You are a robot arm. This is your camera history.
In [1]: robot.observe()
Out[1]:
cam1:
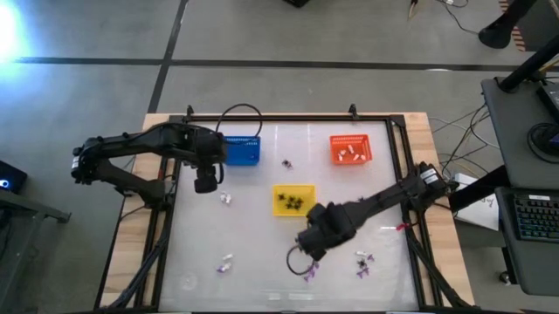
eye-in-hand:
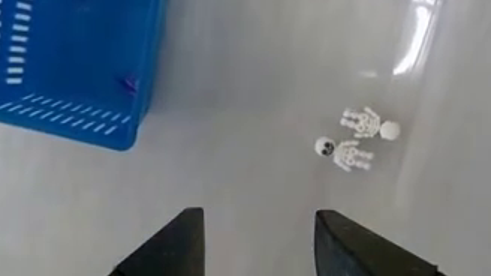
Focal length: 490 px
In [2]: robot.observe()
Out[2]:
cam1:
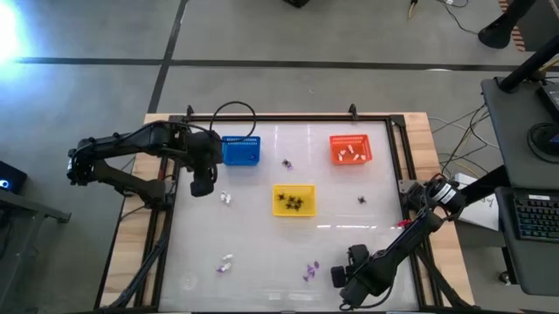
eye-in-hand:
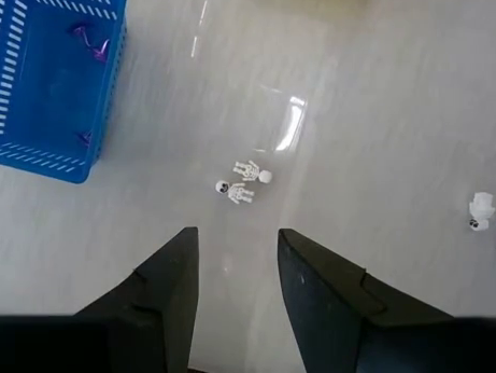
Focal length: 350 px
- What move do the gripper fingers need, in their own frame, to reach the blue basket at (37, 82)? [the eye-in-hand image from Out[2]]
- 16.6cm to the left; 3.3cm up; 23.0cm forward
